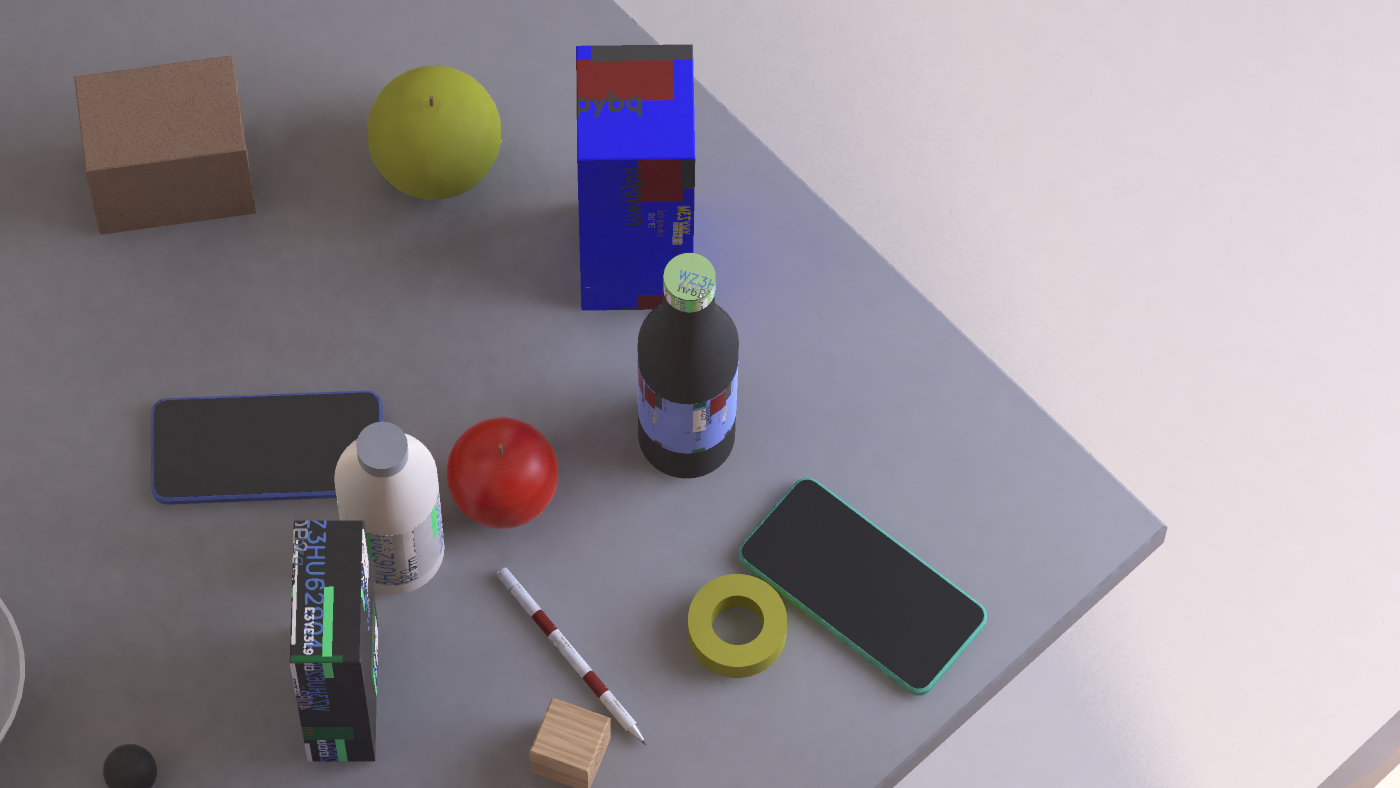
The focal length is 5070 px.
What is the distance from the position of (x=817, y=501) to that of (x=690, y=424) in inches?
4.37

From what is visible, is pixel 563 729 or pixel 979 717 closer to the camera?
pixel 563 729

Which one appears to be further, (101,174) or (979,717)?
(979,717)

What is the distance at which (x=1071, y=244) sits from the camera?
4047 millimetres

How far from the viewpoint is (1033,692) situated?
3.895 metres

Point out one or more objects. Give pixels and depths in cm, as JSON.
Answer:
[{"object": "cube", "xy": [570, 744], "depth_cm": 300.5}]

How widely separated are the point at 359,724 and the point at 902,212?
1.188 m

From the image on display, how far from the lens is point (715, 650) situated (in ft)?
10.003

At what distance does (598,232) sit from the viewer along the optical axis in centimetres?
305.4

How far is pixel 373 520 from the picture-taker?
9.768 ft

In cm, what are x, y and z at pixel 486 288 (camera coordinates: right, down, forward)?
(-13.3, -6.6, 316.4)

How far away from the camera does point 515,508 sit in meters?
3.055

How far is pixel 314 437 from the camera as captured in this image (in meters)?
3.114

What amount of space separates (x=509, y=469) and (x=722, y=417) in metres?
0.132

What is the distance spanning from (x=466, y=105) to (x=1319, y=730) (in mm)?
1068

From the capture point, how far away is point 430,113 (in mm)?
3126

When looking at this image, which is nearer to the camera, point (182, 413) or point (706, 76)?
point (182, 413)

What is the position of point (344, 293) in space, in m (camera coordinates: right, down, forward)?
(-0.222, -0.063, 3.162)
